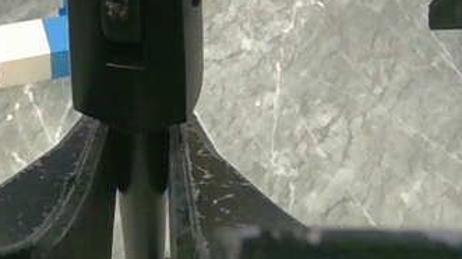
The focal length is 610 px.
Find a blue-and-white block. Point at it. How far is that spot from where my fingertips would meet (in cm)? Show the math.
Where the fingertips would meet: at (146, 113), depth ~ 14.9 cm
Blue-and-white block: at (27, 46), depth ~ 41.8 cm
Forward = object depth - fingertip depth = 41.8 - 14.9 = 26.9 cm
Right of the fingertips ~ -9.4 cm
Down from the fingertips ~ -1.5 cm
Straight-line distance = sqrt(forward**2 + right**2 + down**2) = sqrt(26.9**2 + (-9.4)**2 + (-1.5)**2) = 28.5 cm
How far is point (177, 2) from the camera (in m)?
0.092
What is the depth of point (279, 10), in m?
0.518
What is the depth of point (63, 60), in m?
0.428
